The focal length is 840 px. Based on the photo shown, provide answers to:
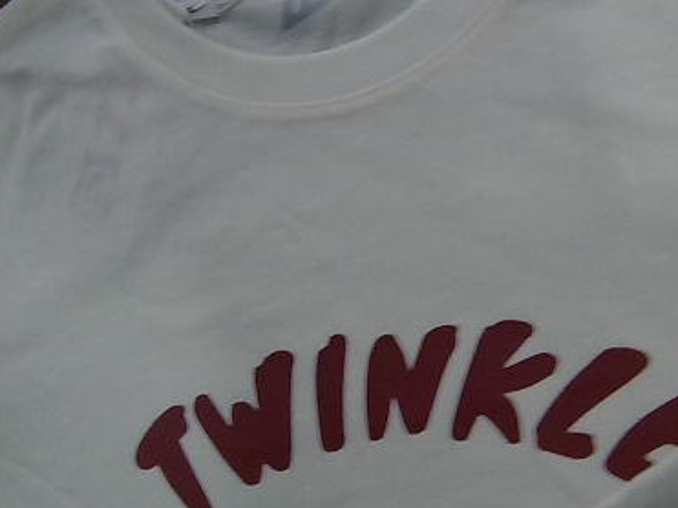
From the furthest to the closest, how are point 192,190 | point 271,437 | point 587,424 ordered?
point 192,190 > point 271,437 > point 587,424

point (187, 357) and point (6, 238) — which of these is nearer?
point (187, 357)

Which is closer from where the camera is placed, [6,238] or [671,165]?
[671,165]

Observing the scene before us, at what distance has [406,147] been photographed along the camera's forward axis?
0.329m

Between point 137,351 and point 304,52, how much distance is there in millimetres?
140

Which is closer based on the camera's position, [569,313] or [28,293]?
[569,313]

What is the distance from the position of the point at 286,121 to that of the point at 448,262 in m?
0.087

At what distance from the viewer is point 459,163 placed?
32.3 centimetres

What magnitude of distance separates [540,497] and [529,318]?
0.064 metres

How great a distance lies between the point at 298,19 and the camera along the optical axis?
1.129ft

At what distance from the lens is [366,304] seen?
32.3 centimetres

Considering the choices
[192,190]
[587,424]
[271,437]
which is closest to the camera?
[587,424]

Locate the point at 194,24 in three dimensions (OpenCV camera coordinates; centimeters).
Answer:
(-6.1, -9.7, 35.5)

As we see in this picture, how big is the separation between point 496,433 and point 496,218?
0.079 m

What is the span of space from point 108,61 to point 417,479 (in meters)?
0.217

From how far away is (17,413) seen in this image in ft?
1.185

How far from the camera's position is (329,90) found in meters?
0.338

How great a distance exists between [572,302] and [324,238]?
96 millimetres

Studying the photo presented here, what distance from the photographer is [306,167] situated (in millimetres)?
338

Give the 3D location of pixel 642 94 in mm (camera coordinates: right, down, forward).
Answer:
(108, -57, 309)

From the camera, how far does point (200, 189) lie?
1.143ft

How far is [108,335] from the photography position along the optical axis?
352mm

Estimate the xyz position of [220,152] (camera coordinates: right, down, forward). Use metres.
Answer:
(-0.049, -0.042, 0.348)
